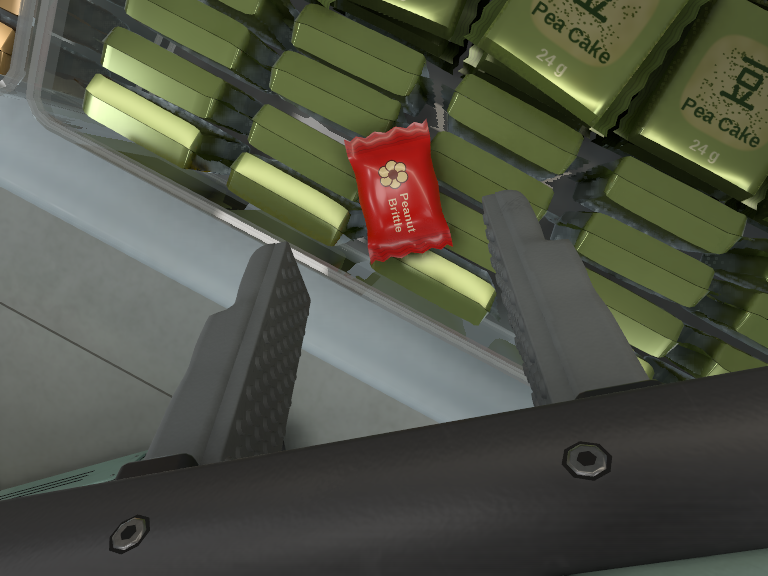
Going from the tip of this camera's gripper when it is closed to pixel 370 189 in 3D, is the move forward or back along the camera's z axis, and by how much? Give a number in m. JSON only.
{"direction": "forward", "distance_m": 0.066}

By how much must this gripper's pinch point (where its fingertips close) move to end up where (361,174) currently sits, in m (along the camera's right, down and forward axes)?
(-0.011, -0.034, 0.067)

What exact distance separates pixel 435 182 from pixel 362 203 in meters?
0.029

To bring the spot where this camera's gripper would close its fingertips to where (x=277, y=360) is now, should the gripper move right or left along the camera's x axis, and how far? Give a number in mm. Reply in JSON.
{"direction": "left", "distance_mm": 25}

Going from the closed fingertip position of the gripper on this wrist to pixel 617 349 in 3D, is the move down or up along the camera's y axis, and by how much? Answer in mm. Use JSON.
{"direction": "down", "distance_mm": 19}

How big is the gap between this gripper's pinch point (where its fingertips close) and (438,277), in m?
0.084

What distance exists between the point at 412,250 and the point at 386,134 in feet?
0.150

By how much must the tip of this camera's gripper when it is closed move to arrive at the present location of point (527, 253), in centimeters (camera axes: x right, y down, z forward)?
(2.7, 0.3, -3.8)

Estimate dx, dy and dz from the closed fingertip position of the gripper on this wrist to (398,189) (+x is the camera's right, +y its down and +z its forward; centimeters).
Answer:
(0.3, -2.7, 6.4)

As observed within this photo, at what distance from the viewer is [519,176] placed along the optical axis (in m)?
0.226

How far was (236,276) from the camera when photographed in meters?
0.313

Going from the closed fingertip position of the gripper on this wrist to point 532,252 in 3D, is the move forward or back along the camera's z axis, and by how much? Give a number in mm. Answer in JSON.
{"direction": "back", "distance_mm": 38}

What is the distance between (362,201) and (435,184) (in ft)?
0.094

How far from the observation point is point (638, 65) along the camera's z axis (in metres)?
0.205

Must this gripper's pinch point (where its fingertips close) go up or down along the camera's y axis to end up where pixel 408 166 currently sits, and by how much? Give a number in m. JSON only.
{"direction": "up", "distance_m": 0.036}

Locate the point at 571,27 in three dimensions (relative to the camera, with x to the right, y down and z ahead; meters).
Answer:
(0.067, -0.093, 0.204)

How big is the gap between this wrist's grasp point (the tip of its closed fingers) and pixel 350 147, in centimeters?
8.5

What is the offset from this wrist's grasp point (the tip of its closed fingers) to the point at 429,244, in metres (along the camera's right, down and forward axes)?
(0.016, -0.007, 0.073)

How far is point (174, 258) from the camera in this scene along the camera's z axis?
1.036ft

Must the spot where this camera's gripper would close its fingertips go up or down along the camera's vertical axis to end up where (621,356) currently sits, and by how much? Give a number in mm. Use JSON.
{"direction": "down", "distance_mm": 20}
